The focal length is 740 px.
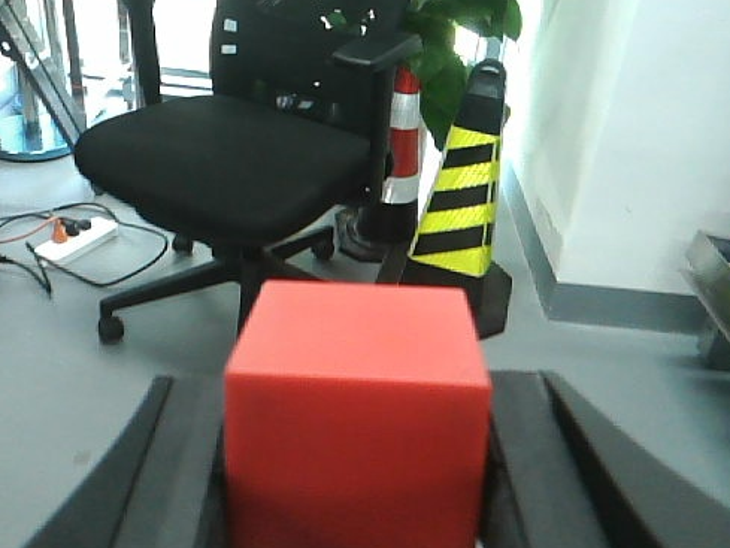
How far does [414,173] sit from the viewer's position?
1.94 metres

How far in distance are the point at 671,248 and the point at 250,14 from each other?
41.85 inches

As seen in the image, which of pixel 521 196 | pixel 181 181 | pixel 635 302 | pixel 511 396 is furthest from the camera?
pixel 521 196

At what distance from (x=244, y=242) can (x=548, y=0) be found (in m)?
1.23

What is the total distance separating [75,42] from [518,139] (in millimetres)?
1292

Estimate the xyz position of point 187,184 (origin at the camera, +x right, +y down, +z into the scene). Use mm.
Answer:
(-309, -156, 1271)

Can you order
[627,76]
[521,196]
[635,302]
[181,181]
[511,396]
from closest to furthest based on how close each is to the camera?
[511,396] < [181,181] < [627,76] < [635,302] < [521,196]

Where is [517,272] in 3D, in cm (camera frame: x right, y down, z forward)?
(40.2, -0.6, 196.9)

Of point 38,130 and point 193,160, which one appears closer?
point 193,160

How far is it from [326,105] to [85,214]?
82.6 centimetres

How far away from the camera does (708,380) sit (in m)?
1.67

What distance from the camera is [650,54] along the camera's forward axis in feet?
4.75

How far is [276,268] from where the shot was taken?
162.8 cm

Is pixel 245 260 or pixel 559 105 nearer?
pixel 245 260

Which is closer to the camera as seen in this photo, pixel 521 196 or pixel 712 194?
pixel 712 194

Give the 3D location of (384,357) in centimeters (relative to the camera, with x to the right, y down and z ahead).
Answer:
(0.2, 1.0, 8.8)

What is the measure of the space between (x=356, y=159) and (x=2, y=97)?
5.586 ft

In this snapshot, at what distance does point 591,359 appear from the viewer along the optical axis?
1693 mm

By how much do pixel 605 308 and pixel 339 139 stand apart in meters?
0.77

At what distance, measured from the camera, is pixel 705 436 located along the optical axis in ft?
4.99

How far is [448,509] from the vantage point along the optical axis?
0.09 meters

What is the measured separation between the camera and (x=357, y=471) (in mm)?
89

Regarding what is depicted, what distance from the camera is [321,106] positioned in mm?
1605
